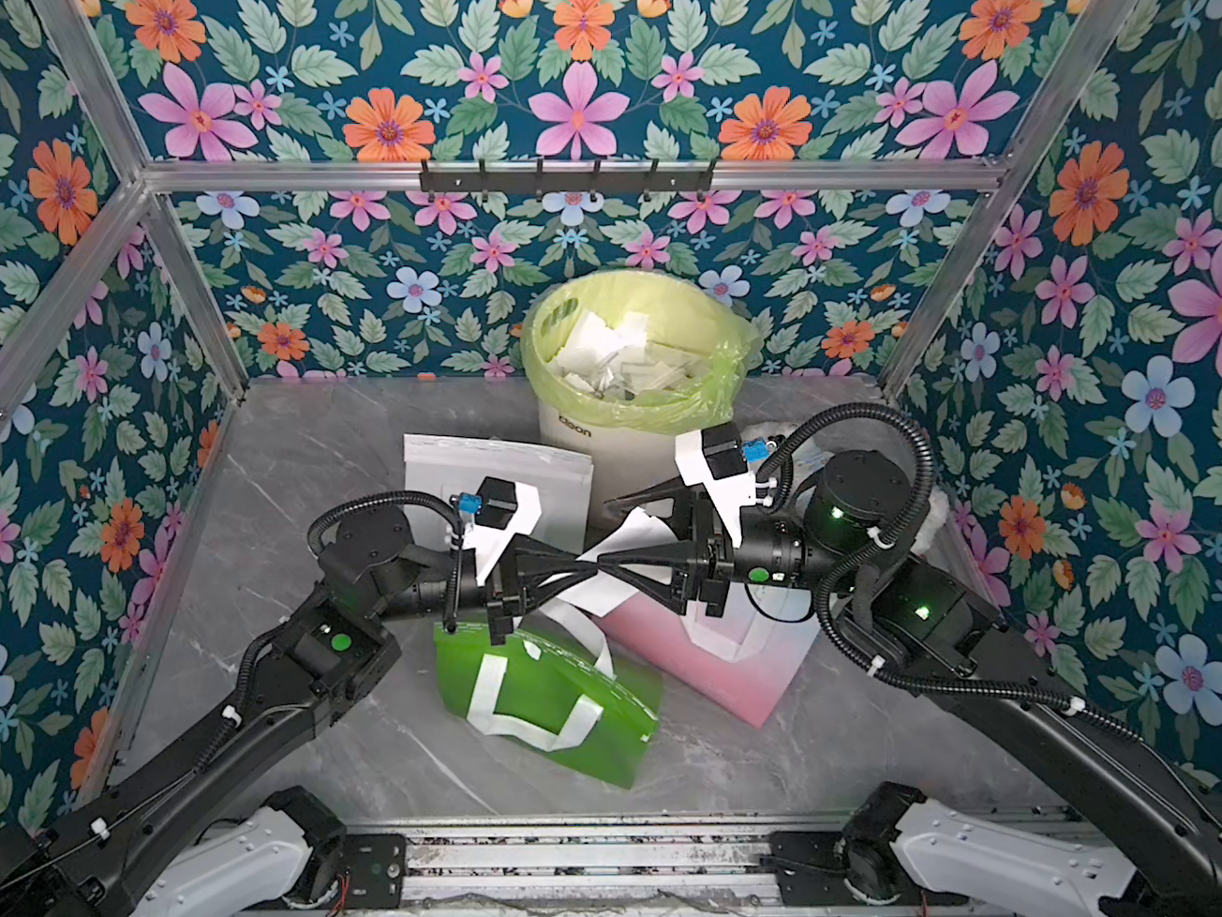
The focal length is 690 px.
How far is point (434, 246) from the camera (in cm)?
105.6
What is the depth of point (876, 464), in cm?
48.5
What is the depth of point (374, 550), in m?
0.520
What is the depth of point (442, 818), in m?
0.803
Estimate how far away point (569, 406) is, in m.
0.827
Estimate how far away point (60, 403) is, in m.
0.833
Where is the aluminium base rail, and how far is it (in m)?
(546, 868), 0.764 m
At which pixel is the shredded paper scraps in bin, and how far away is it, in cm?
(621, 359), 101.8 cm
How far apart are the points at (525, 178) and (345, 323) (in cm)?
41.9
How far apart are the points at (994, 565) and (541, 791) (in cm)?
75.1
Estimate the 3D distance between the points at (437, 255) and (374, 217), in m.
0.108
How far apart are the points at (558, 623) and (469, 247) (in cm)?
60.0
